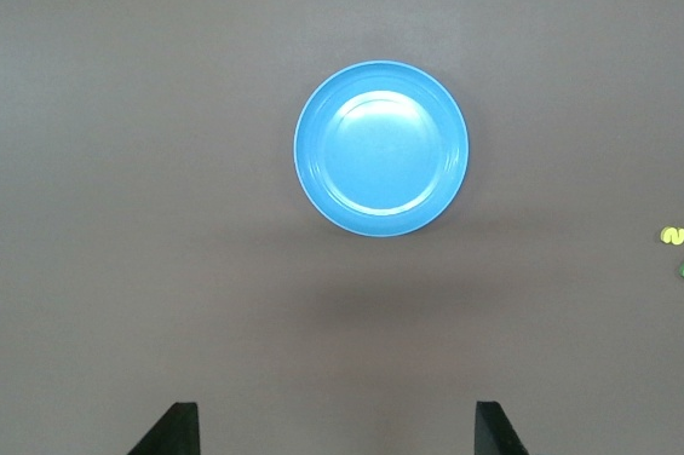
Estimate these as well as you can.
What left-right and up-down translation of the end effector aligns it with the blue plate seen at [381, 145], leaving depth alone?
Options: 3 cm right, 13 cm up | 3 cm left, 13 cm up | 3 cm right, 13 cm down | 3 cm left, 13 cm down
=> 3 cm right, 13 cm up
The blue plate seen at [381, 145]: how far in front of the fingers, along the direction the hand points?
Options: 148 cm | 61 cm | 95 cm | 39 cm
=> 39 cm
